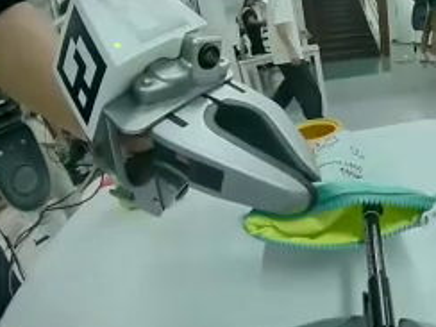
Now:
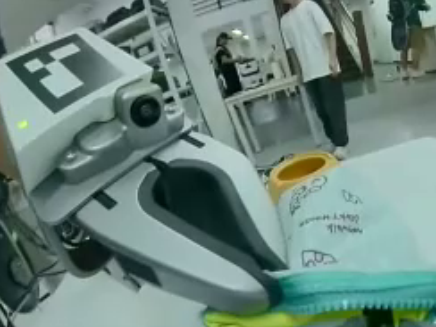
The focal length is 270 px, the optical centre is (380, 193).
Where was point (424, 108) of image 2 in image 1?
out of view
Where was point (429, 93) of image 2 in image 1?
out of view
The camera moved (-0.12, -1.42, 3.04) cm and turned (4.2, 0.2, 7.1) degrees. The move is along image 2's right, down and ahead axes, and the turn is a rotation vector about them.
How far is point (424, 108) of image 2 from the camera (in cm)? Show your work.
Same point in image 1: out of view, so can't triangulate
Depth: about 349.5 cm
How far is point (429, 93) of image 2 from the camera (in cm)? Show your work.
Same point in image 1: out of view, so can't triangulate
Depth: about 368.0 cm
